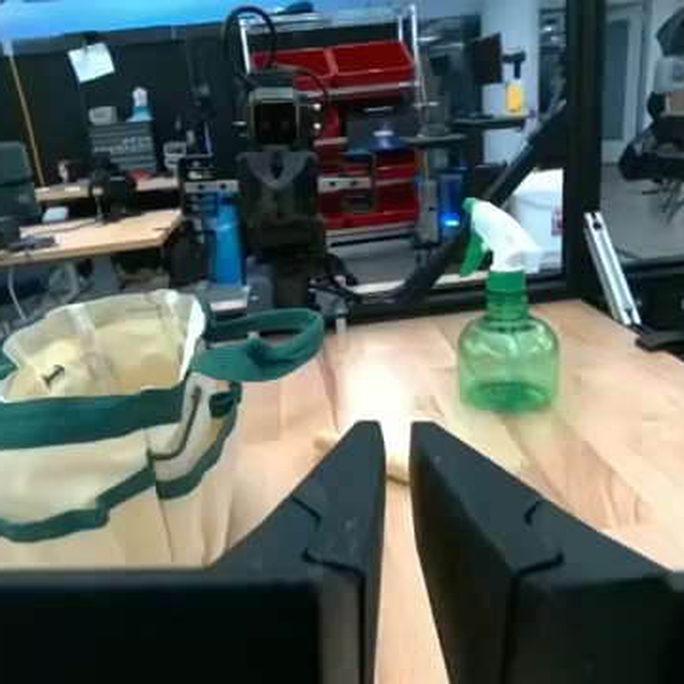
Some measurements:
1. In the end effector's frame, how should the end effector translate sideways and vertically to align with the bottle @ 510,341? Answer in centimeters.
right by 12.4, then down by 11.0
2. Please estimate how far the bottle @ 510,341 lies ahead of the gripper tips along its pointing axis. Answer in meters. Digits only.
0.375
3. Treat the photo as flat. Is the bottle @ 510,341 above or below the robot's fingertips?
above
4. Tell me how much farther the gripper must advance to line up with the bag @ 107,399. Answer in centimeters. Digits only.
14.0
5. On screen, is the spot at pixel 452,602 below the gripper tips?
yes
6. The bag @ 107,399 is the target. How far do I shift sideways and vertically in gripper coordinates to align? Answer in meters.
left by 0.111, then down by 0.054
